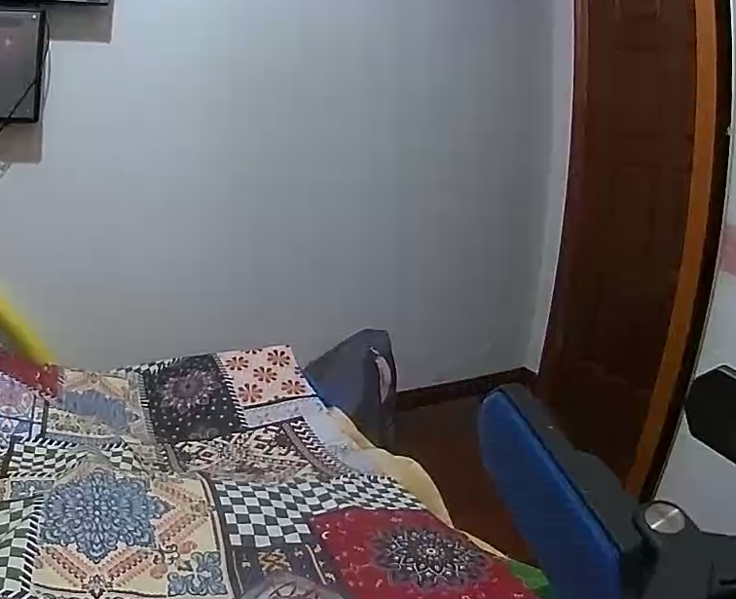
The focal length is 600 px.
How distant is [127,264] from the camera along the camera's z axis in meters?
1.519

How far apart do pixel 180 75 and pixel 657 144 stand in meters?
1.557

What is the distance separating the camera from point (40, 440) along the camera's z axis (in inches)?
26.74

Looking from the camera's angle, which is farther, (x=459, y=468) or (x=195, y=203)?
(x=459, y=468)

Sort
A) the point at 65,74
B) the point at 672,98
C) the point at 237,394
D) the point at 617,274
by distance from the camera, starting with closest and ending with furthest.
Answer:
the point at 237,394 → the point at 65,74 → the point at 672,98 → the point at 617,274

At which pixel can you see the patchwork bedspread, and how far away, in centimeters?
(86, 529), 48.1 centimeters

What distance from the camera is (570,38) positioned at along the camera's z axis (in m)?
2.107

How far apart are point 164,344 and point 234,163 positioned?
555 millimetres

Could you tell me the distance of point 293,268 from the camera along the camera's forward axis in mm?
1789

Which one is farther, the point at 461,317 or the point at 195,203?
the point at 461,317

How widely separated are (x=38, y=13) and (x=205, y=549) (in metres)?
1.295

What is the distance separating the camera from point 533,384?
2.467m

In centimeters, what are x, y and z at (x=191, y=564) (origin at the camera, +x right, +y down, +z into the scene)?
(-14.4, 24.0, 48.0)

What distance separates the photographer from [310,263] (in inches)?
71.50

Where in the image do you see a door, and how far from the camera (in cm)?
(631,178), 196.0 cm

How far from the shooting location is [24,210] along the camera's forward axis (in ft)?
4.383

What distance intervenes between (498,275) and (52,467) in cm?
189.0

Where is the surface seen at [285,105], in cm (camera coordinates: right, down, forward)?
(-22.6, -55.2, 163.6)

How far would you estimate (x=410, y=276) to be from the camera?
2.037 metres
